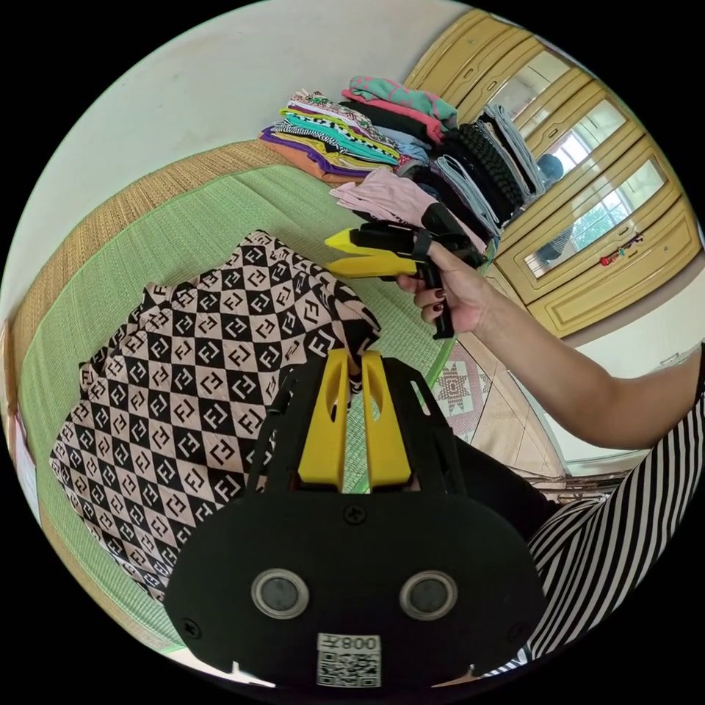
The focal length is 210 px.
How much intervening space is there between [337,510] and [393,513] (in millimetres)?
16

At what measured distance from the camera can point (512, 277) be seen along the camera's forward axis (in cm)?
92.0

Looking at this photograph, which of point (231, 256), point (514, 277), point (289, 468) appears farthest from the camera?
point (514, 277)

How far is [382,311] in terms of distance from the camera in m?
0.335

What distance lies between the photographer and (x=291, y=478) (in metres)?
0.061

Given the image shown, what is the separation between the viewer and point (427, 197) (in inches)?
19.13

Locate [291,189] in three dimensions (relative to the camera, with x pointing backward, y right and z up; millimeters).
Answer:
(-376, -150, 402)

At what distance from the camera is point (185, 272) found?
24.2 cm

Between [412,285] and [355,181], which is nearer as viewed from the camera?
[412,285]

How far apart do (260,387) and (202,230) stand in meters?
0.316

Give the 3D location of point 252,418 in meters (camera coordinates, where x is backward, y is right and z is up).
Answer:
(-0.204, -0.111, -0.063)

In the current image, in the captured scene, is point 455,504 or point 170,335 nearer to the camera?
point 455,504

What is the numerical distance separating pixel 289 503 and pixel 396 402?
0.193ft

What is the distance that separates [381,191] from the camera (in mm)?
437

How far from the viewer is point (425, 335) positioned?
0.352 meters

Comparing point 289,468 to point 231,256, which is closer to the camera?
point 289,468

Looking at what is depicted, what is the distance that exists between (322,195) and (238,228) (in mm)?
231

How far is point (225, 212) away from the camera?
0.295m

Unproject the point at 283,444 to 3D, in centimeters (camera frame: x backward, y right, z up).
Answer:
(-7.1, -2.7, -3.1)

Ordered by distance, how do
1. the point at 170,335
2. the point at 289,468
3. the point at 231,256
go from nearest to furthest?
the point at 289,468, the point at 170,335, the point at 231,256

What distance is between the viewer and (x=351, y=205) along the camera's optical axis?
408 millimetres

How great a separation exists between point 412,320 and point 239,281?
0.937 ft

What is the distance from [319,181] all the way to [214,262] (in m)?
0.371
